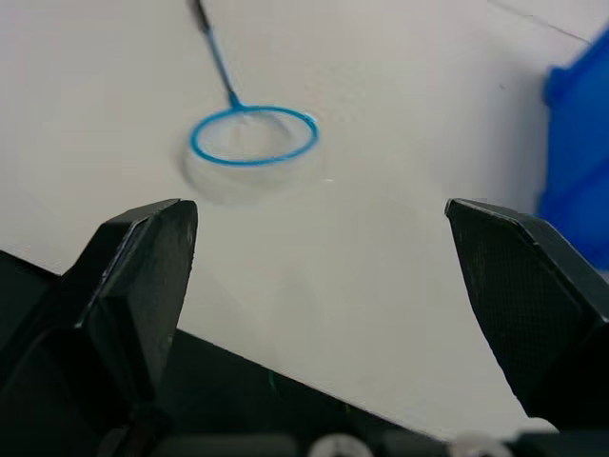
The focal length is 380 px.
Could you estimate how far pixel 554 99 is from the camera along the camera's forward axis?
0.961 ft

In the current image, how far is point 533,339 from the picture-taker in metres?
0.065

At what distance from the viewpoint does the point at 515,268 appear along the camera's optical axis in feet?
0.229

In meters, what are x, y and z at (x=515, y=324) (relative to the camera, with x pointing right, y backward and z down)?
(0.040, -0.070, 0.019)

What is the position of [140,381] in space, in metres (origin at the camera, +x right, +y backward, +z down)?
(-0.029, -0.066, 0.028)

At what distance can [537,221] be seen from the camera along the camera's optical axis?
0.072m

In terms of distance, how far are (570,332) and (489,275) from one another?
0.071 ft

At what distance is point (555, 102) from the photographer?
292mm

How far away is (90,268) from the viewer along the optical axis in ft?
0.198

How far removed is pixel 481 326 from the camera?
8.3 centimetres

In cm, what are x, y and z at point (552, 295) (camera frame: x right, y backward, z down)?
(4.1, -6.1, 1.1)

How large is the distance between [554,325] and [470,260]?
0.091 ft

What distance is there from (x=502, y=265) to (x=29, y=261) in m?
0.217

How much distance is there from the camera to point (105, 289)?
5.7 cm

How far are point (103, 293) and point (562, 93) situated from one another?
0.342 m

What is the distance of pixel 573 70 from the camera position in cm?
27.4
